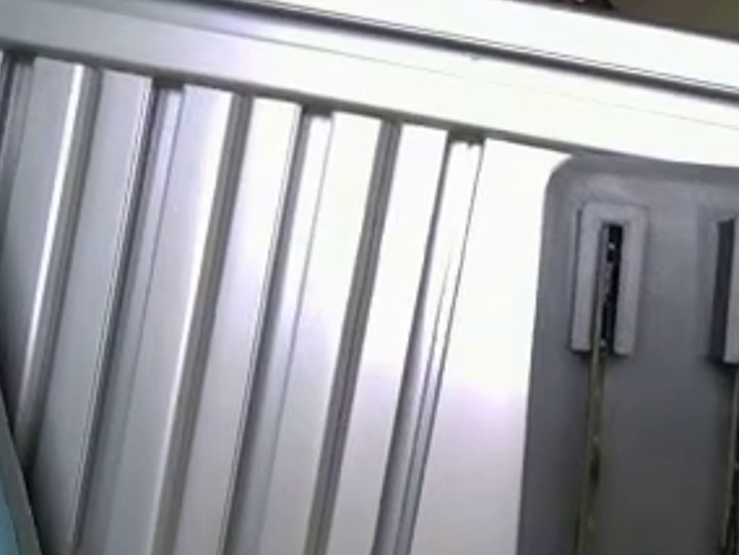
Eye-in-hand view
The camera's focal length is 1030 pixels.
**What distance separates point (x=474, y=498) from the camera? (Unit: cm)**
about 26.7 cm

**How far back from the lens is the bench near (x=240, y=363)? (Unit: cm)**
about 28.2 cm

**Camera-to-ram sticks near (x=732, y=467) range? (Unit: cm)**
about 24.3 cm

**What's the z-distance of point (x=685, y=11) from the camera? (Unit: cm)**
about 110.6 cm

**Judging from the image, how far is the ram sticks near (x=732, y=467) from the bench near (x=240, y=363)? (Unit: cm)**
about 13.2 cm

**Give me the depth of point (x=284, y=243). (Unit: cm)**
about 28.3 cm

